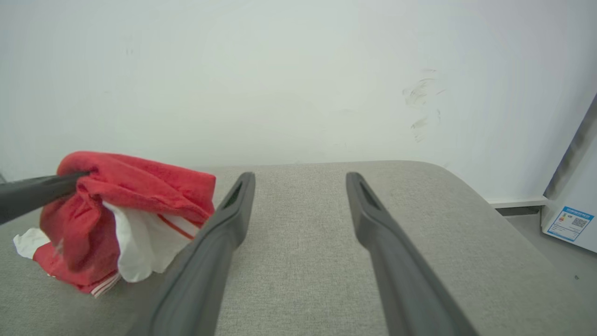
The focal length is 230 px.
Pixel (59,113) lies at roughly 62.6 centimetres from the camera.
In camera coordinates, pixel (50,254) has a depth of 26.5 centimetres.
The distance between the lens and pixel (60,18) is 51.7 centimetres.
A string stretched from pixel (50,254) to pixel (503,294) would measure 53.4 centimetres.
The nearer to the camera, of pixel (378,75) and pixel (115,203), is pixel (115,203).
Pixel (503,294) appears at a camera distance of 23.5 centimetres.
